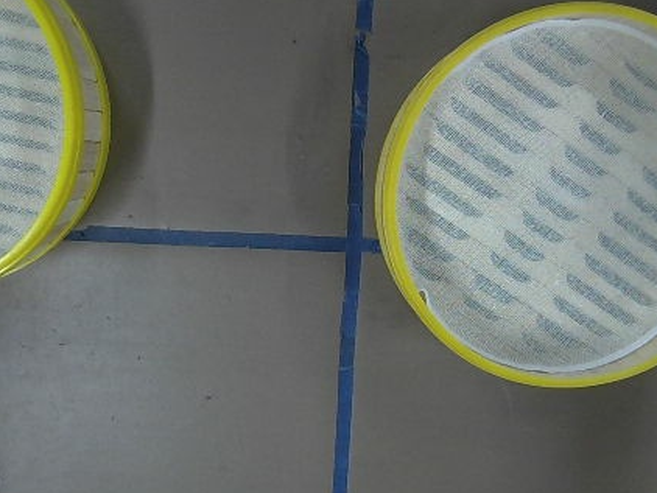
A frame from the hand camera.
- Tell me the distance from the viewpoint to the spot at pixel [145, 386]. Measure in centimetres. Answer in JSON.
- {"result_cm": 49.1}
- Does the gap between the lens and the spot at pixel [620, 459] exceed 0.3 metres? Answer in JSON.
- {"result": true}
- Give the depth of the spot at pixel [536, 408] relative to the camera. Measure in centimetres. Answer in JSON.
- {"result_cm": 49.7}
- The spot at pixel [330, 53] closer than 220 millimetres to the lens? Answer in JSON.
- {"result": false}
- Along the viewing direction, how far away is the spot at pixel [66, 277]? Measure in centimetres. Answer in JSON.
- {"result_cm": 48.1}
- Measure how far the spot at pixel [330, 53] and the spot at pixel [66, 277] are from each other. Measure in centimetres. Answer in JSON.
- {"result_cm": 22.7}
